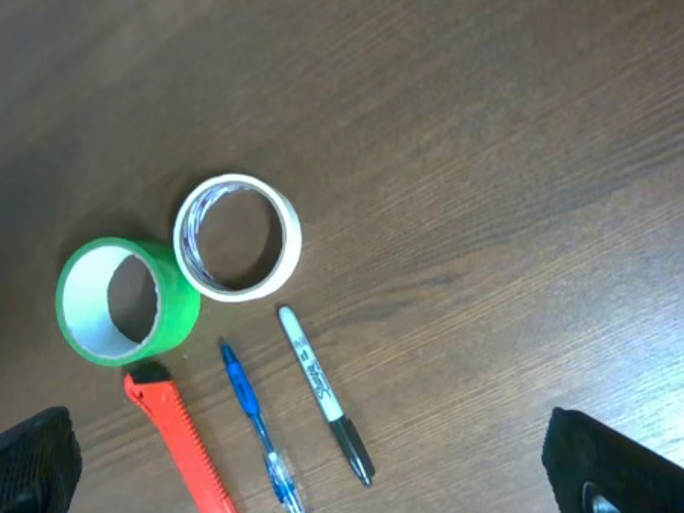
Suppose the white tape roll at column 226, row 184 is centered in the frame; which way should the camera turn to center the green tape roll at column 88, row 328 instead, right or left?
left
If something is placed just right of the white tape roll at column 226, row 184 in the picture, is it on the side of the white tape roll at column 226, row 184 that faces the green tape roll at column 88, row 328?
no
